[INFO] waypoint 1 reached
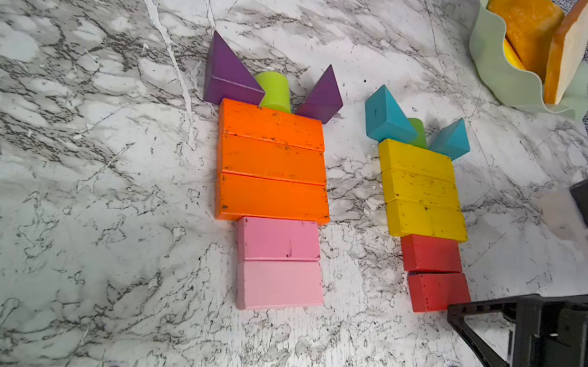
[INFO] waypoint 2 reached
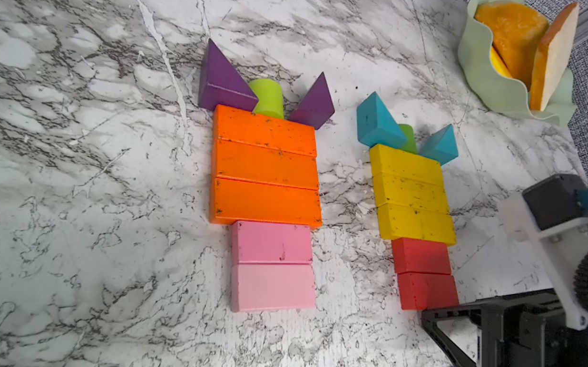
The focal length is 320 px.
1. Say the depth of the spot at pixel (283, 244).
23.2 cm
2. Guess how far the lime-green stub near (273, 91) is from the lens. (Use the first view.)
26.5 cm
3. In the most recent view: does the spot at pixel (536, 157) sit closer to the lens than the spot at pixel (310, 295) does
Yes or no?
No
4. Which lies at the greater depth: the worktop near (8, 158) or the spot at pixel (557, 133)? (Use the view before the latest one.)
The spot at pixel (557, 133)
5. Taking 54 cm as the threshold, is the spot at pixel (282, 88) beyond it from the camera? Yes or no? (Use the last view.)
No
